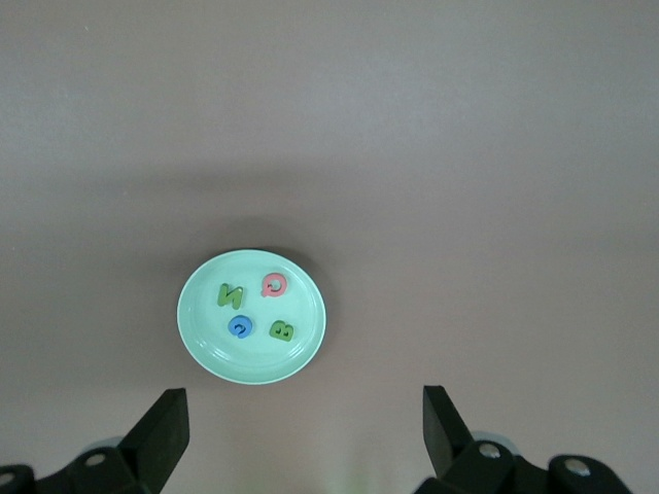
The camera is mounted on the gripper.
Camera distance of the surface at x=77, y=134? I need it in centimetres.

48.6 cm.

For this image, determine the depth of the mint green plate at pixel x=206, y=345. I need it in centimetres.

55.7 cm.

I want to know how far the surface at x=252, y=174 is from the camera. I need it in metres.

0.507 m.

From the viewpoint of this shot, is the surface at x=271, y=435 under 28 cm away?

No.

